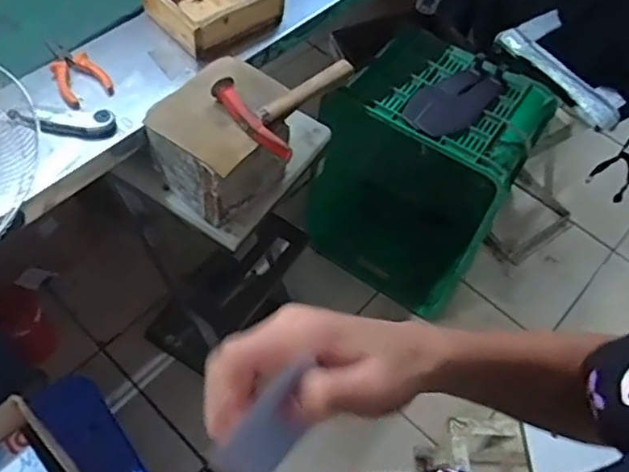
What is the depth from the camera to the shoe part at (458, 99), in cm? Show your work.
Edge pixels: (408, 123), (501, 84)
Actual span across the line of sight ≈ 21.1 cm
Span in the image = sqrt((501 - 408)^2 + (123 - 84)^2) = 101 px
Focal length ≈ 630 px
Depth = focal length * actual span / span in the image = 630 * 21.1 / 101 = 131.6 cm
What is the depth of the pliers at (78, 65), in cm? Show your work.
Edge pixels: (47, 43), (75, 110)
Actual span across the line of sight ≈ 10.8 cm
Span in the image = sqrt((75 - 47)^2 + (110 - 43)^2) = 73 px
Depth = focal length * actual span / span in the image = 630 * 10.8 / 73 = 93.2 cm
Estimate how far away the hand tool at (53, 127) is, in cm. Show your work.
Edge pixels: (9, 118), (116, 118)
Actual span across the line of sight ≈ 14.9 cm
Span in the image = 116 - 9 = 107 px
Depth = focal length * actual span / span in the image = 630 * 14.9 / 107 = 87.7 cm
